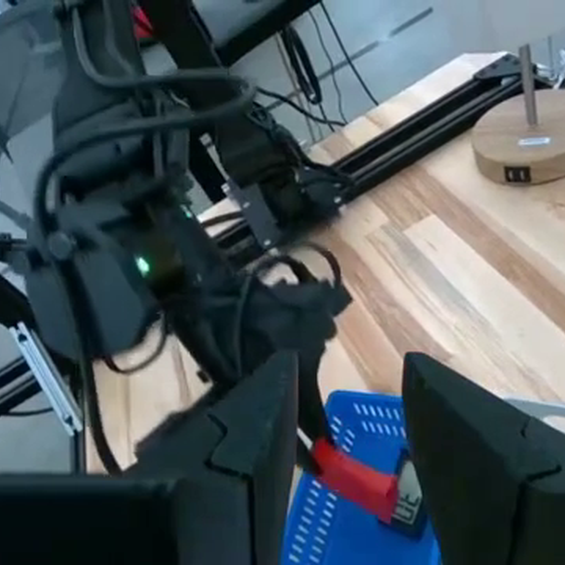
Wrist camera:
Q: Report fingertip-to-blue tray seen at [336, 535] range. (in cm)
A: Approx. 36 centimeters.
